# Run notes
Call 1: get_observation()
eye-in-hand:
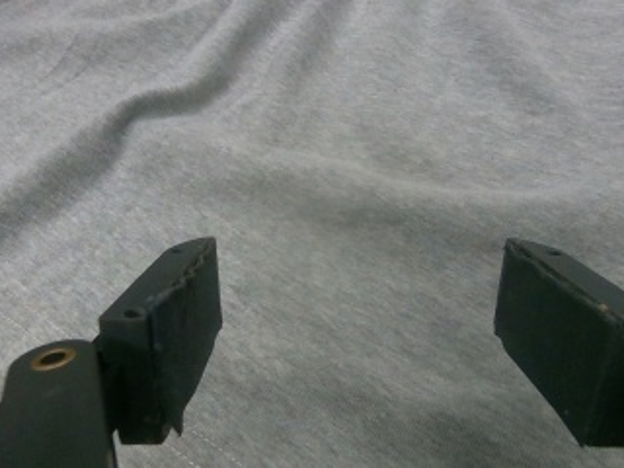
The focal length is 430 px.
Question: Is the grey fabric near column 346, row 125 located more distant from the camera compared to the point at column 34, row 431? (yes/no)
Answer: yes

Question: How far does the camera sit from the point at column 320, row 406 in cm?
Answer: The depth of the point at column 320, row 406 is 12.3 cm.

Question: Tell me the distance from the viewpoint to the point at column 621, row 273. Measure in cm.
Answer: The camera is separated from the point at column 621, row 273 by 12.9 cm.

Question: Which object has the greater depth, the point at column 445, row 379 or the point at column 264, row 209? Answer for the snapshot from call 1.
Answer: In terms of distance to the camera, between the point at column 445, row 379 and the point at column 264, row 209 the larger belongs to the point at column 264, row 209.

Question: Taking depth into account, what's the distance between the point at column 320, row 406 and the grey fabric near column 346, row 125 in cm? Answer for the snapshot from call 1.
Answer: A string stretched from the point at column 320, row 406 to the grey fabric near column 346, row 125 would measure 11.0 cm.

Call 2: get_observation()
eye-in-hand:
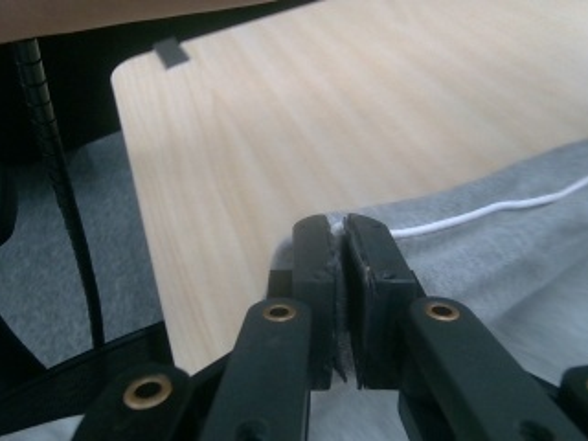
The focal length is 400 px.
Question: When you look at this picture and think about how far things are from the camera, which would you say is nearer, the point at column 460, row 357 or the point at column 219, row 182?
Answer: Of the two, the point at column 460, row 357 and the point at column 219, row 182, the one nearest the camera is the point at column 460, row 357.

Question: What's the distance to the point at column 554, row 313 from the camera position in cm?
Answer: The camera sees the point at column 554, row 313 at a depth of 16.7 cm.

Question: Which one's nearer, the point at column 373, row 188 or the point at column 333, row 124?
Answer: Comparing how far the point at column 373, row 188 and the point at column 333, row 124 are from the camera, the nearer is the point at column 373, row 188.

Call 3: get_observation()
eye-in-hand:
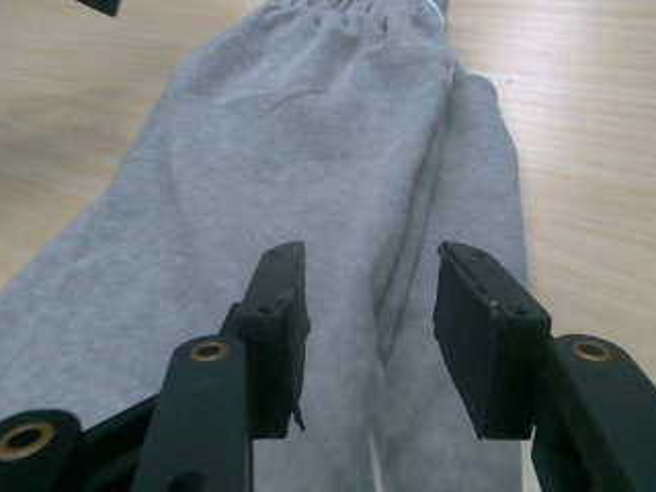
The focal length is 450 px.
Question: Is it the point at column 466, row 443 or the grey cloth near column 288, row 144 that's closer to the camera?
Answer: The nearer to the camera, of the point at column 466, row 443 and the grey cloth near column 288, row 144, is the point at column 466, row 443.

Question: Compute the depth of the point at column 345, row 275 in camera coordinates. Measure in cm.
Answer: As far as I can tell, the point at column 345, row 275 is 18.6 cm from the camera.

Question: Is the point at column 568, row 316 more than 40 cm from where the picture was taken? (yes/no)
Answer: no

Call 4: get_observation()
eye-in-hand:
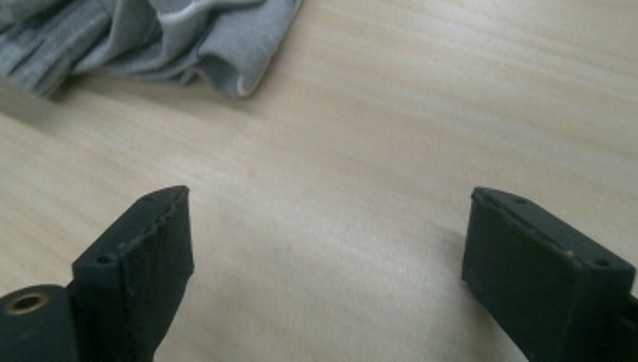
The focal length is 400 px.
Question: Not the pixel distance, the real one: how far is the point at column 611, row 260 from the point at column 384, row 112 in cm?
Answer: The point at column 611, row 260 and the point at column 384, row 112 sit about 8.8 cm from each other.

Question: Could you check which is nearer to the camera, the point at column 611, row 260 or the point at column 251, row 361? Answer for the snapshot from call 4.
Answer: Comparing how far the point at column 611, row 260 and the point at column 251, row 361 are from the camera, the nearer is the point at column 611, row 260.

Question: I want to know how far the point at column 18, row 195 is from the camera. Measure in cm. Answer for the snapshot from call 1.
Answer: Along the camera's viewing axis, the point at column 18, row 195 is 18.2 cm out.

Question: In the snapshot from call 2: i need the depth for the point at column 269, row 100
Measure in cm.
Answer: The distance between the camera and the point at column 269, row 100 comes out to 28.4 cm.

